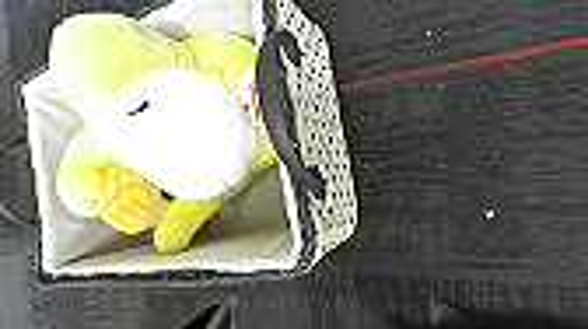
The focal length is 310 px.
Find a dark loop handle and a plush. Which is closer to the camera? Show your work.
Dark loop handle: at (274, 92), depth ≈ 20.9 cm
Plush: at (169, 141), depth ≈ 30.1 cm
Compare the depths: 20.9 < 30.1
Answer: dark loop handle
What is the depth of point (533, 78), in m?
0.321
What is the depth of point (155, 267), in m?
0.314
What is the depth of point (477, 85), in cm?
34.3
